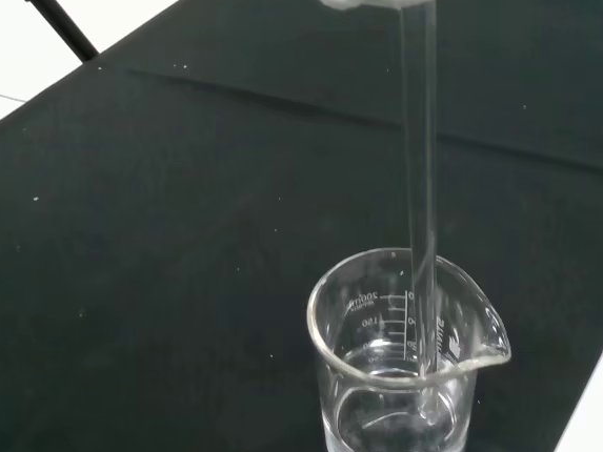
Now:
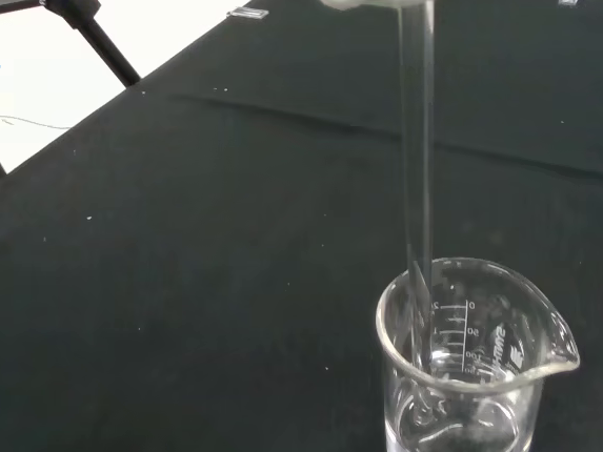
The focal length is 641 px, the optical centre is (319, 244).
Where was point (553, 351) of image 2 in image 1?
[484, 344]
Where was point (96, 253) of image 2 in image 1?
[41, 237]
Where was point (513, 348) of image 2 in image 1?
[451, 338]
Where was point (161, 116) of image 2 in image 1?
[116, 93]
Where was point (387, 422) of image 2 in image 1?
[324, 413]
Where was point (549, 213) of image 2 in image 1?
[504, 198]
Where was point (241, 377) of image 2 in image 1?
[185, 366]
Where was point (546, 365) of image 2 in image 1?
[477, 358]
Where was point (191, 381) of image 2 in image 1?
[133, 369]
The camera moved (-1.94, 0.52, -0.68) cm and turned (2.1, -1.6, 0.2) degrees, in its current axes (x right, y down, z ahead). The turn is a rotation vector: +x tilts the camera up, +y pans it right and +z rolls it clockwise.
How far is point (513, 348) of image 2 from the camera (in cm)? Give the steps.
In image 1: (451, 338)
Lens distortion: small
Corrected for the turn = (451, 338) rotated by (-2.1, 1.6, -0.2) degrees = (471, 362)
Shift in x = 471 - 513 = -42 px
Pixels from centre = 471 - 319 = 152 px
Depth = (focal length · move right - pixels from centre · move ahead) / shift = (641 · (-1.94) - 152 · (-0.68)) / (-42) = (-1243.54 - (-103.36)) / (-42) = -1140.18 / (-42) = 27.1 cm
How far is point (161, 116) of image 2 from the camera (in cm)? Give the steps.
In image 1: (116, 93)
Lens distortion: small
Corrected for the turn = (116, 93) rotated by (-2.1, 1.6, -0.2) degrees = (137, 119)
Shift in x = 137 - 161 = -24 px
Pixels from centre = 137 - 319 = -182 px
Depth = (focal length · move right - pixels from centre · move ahead) / shift = (641 · (-1.94) - (-182) · (-0.68)) / (-24) = (-1243.54 - 123.76) / (-24) = -1367.3 / (-24) = 57.0 cm
